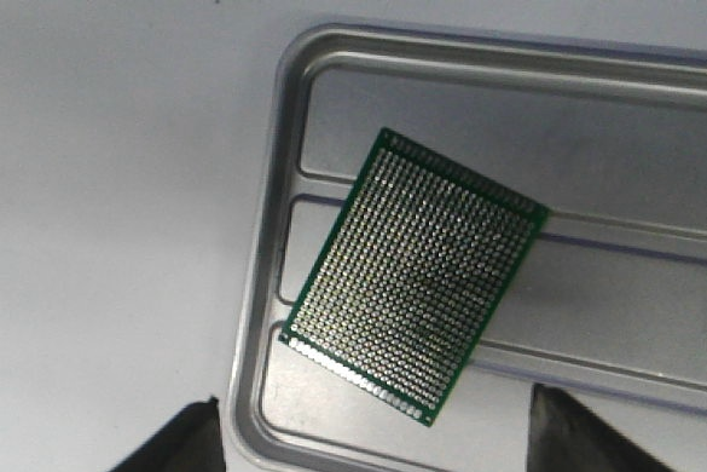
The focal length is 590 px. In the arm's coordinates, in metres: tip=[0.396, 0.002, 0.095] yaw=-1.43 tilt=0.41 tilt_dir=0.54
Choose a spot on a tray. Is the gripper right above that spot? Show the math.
Tray: at (626, 309)
Spot straight below the gripper: (417, 376)
Error right in the image ≈ 0.065 m
Error up in the image ≈ 0.021 m
Image right, in the arm's axes = (cos(yaw), sin(yaw)) = (cos(-1.43), sin(-1.43)) = (0.140, -0.990)
Image up, in the arm's axes = (-sin(yaw), cos(yaw)) = (0.990, 0.140)
Move = error right × image right + error up × image up = 0.065 × (0.140, -0.990) + 0.021 × (0.990, 0.140) = (0.030, -0.061) m
Target = tip + move = (0.396, 0.002) + (0.030, -0.061) = (0.426, -0.059) m
Length of the move = √(0.030² + (-0.061)²) = 0.068 m
Lined up (within 0.02 m)? 0.068 ≥ 0.02, so no
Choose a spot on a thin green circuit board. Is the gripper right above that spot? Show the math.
Thin green circuit board: at (428, 245)
Spot straight below the gripper: (417, 376)
Error right in the image ≈ 0.004 m
Error up in the image ≈ 0.043 m
Image right, in the arm's axes = (cos(yaw), sin(yaw)) = (cos(-1.43), sin(-1.43)) = (0.140, -0.990)
Image up, in the arm's axes = (-sin(yaw), cos(yaw)) = (0.990, 0.140)
Move = error right × image right + error up × image up = 0.004 × (0.140, -0.990) + 0.043 × (0.990, 0.140) = (0.043, 0.002) m
Target = tip + move = (0.396, 0.002) + (0.043, 0.002) = (0.439, 0.004) m
Length of the move = √(0.043² + 0.002²) = 0.043 m
Lined up (within 0.02 m)? 0.043 ≥ 0.02, so no
